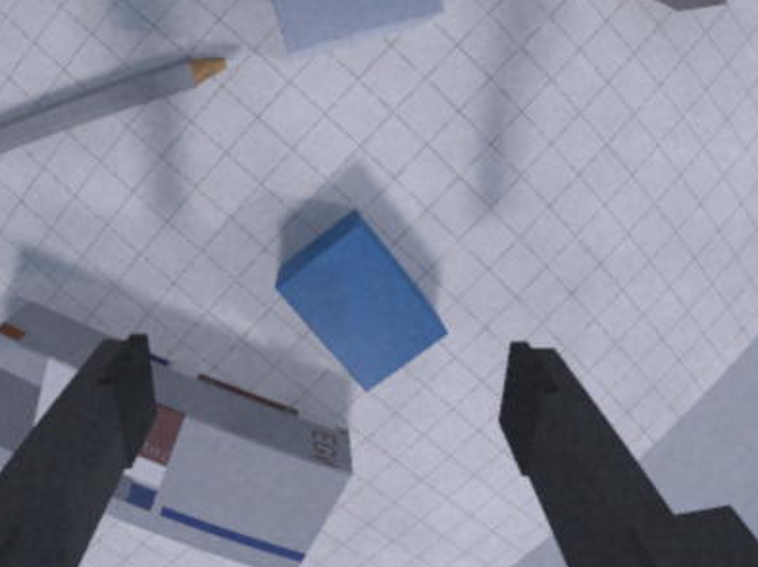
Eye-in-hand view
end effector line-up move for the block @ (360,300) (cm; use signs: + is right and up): +1.0, +0.9
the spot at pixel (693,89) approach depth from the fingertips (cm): 6.3
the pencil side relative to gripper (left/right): left
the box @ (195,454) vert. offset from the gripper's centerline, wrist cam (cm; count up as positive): -4.2
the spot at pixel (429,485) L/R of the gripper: right
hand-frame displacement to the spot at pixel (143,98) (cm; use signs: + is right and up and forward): -5.9, +7.2, +5.0
